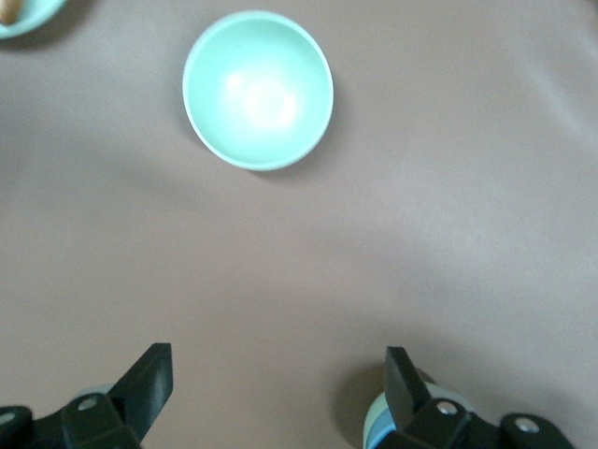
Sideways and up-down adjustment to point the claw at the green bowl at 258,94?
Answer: Left: 35mm / up: 181mm
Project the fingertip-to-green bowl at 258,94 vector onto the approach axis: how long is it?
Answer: Approximately 220mm
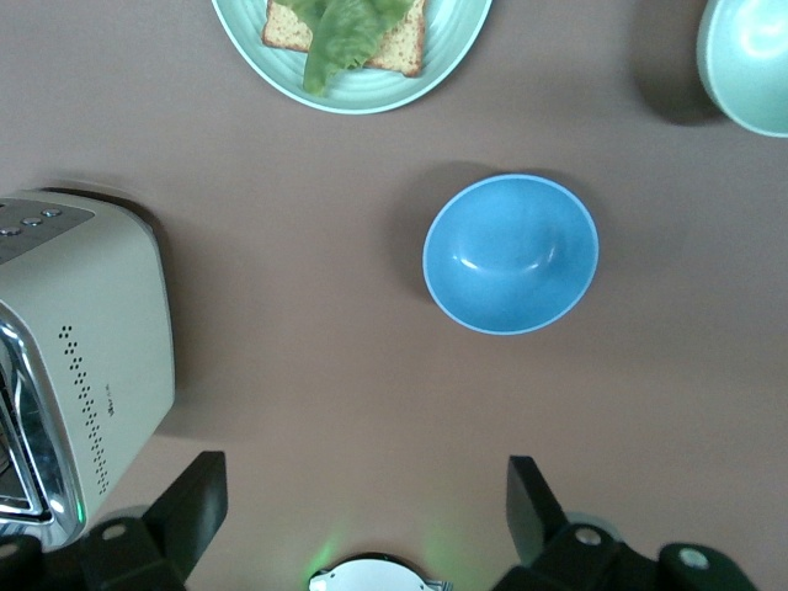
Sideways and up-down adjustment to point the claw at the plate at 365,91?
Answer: Left: 15mm / up: 204mm
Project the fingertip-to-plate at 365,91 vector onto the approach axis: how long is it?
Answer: Approximately 218mm
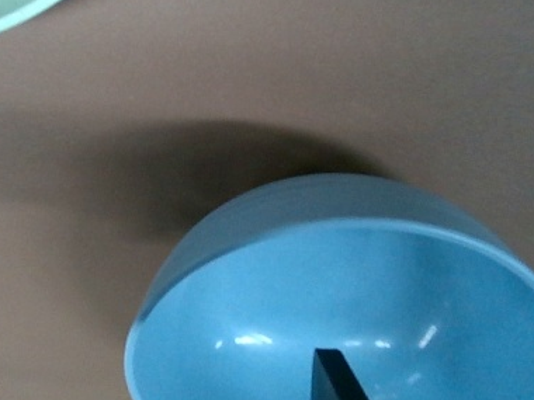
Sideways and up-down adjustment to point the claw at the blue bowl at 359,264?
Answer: Right: 76mm / up: 23mm
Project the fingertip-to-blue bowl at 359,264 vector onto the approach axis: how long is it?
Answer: Approximately 45mm
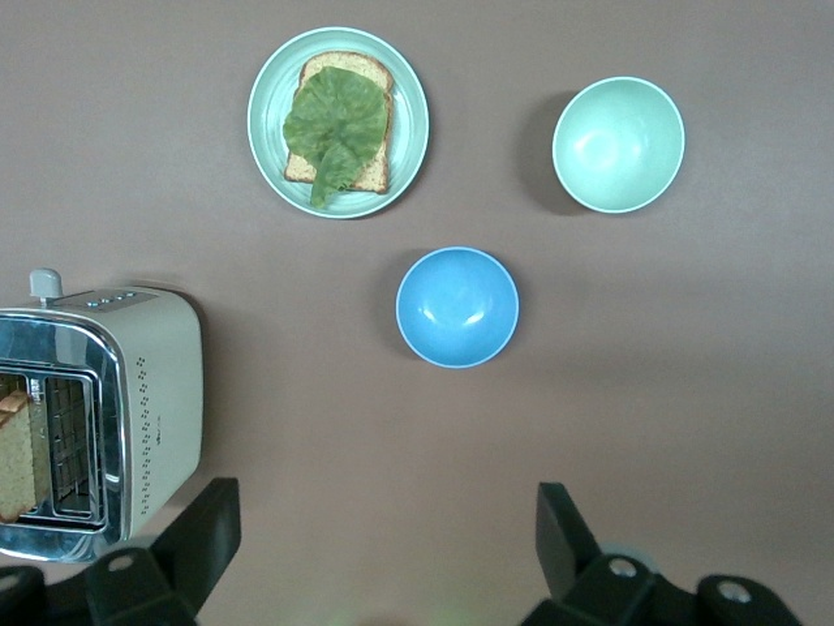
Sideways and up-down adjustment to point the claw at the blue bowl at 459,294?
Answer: Right: 55mm / up: 53mm
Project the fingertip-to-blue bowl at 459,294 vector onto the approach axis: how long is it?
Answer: Approximately 442mm
